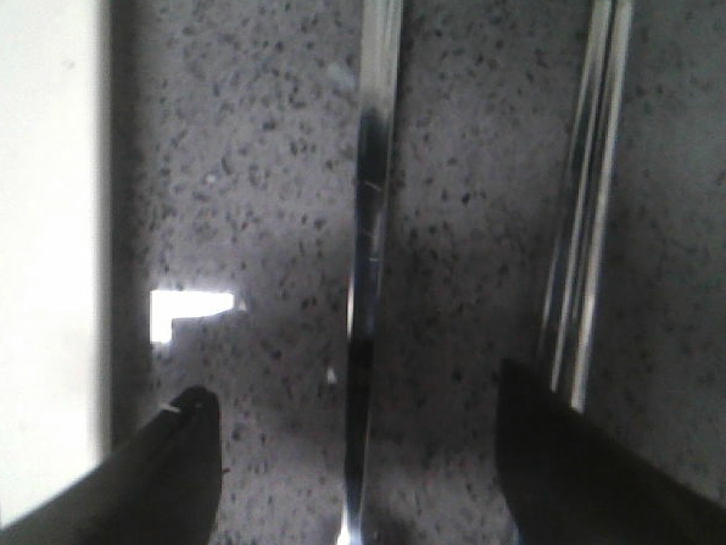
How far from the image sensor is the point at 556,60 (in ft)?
0.44

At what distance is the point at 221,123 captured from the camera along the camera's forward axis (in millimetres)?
135

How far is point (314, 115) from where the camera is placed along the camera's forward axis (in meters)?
0.14

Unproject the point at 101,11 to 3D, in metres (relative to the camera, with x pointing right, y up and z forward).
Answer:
(-0.056, 0.056, 0.127)

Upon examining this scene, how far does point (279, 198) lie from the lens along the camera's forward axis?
13.8 centimetres

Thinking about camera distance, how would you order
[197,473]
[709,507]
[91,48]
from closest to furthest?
[709,507] < [197,473] < [91,48]

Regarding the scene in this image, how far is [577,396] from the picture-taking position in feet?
0.47

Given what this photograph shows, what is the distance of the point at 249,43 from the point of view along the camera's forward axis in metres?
0.13

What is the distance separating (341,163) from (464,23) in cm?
4.1

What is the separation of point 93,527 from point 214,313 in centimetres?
7.4

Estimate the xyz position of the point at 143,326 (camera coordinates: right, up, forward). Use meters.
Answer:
(-0.052, -0.013, 0.141)

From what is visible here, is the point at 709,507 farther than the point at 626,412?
No

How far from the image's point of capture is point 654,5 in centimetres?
13.2

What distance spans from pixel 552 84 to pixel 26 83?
117mm

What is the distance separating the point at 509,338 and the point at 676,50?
7.3 cm

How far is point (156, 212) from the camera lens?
0.452ft

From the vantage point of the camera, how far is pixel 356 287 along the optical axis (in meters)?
0.14

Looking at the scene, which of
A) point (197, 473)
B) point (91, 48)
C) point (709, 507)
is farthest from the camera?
point (91, 48)

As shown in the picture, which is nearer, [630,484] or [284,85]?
[630,484]

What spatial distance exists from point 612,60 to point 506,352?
6.9 centimetres

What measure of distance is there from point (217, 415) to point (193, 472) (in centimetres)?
1.6

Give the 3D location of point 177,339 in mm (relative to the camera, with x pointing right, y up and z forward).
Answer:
(-44, -16, 142)
